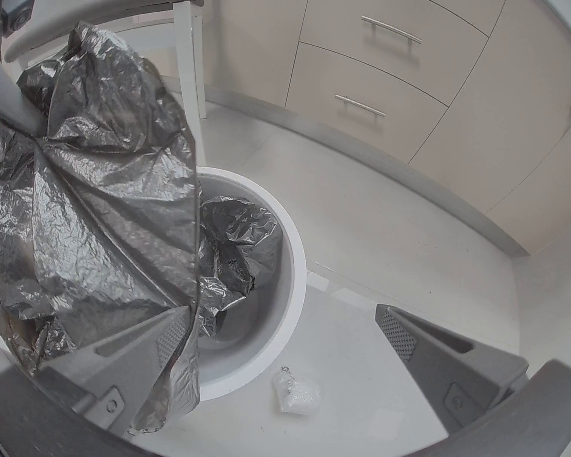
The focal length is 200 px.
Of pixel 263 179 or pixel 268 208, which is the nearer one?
pixel 268 208

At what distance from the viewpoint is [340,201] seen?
1.854 ft

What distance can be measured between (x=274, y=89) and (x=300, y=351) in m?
0.72

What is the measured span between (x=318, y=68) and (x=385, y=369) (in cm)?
77.3

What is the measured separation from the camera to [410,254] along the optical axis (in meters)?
0.52

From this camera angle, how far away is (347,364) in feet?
1.14

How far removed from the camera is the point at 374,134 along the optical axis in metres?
0.53

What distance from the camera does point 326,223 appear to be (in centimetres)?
51.5

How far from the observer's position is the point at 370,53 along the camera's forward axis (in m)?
0.36

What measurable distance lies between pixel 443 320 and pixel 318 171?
0.58 meters

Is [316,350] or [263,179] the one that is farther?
[263,179]

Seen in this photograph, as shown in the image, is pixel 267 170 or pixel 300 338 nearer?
pixel 300 338

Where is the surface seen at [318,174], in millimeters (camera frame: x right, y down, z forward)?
(108, -173, 609)

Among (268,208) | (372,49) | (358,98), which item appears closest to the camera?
(268,208)

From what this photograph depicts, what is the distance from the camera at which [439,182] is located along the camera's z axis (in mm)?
543

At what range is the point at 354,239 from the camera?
1.656 ft

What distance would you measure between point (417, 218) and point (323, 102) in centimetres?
49.3

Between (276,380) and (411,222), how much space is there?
0.58 meters

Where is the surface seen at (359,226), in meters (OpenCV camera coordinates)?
(0.207, -0.004, 0.531)

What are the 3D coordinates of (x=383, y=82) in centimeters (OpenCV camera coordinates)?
(26.7, -38.0, 40.4)

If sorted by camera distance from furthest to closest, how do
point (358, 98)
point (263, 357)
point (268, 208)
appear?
point (358, 98), point (268, 208), point (263, 357)

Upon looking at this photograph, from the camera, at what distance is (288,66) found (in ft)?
1.54

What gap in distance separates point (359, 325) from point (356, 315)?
23 millimetres
